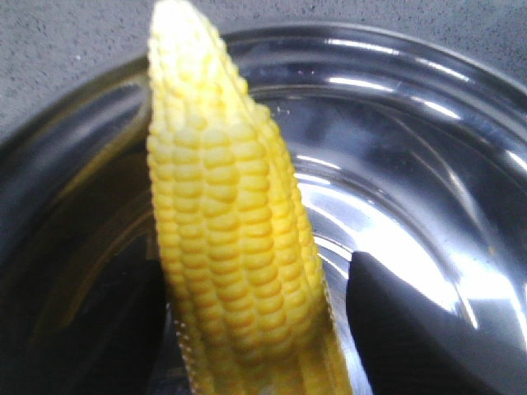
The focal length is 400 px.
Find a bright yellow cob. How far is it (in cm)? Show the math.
Location: (242, 267)
Endpoints: (157, 221), (296, 187)
Apparent size = sqrt((296 - 157)**2 + (221 - 187)**2) = 143 px
True size ~ 3.7 cm
Depth = focal length * true size / apparent size = 400 * 3.7 / 143 = 10.3 cm
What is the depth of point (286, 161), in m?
0.105
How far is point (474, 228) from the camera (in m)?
0.160
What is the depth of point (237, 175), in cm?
9.6
